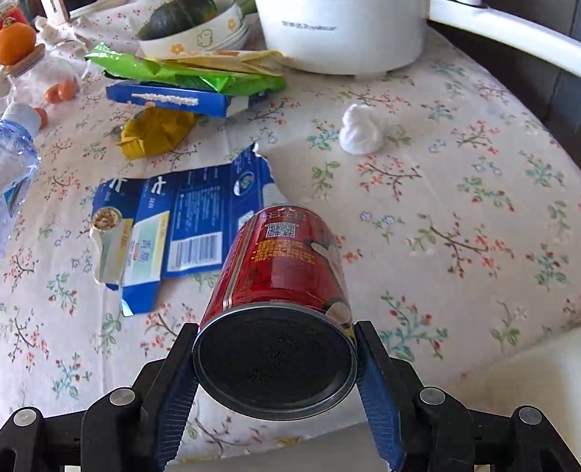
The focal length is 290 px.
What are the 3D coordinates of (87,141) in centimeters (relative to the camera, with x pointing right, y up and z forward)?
(-27.4, 12.9, 38.0)

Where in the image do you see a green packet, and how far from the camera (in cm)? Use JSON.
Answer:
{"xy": [183, 72], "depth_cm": 25.1}

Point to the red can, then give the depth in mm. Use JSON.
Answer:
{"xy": [277, 276], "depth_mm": 106}

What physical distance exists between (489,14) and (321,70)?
0.213 metres

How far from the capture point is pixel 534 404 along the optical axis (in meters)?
0.155

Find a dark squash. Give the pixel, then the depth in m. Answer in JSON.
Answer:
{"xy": [183, 9], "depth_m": 0.354}

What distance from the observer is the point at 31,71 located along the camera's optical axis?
361 mm

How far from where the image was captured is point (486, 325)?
7.47 inches

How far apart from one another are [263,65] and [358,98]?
11.0 centimetres

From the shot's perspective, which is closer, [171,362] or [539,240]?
[171,362]

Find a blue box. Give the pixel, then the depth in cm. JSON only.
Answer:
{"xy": [180, 102], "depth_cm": 30.0}

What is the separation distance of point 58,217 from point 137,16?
0.433m

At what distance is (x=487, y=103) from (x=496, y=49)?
0.956 ft

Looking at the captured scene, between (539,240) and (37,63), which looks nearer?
(539,240)

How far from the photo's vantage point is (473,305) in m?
0.199

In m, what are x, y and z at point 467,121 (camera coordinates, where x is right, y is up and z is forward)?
(0.189, 0.121, 0.304)

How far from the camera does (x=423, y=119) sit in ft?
1.021

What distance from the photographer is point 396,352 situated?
7.56 inches

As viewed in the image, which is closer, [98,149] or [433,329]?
[433,329]

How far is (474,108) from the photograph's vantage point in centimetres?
31.6

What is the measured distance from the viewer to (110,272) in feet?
0.823
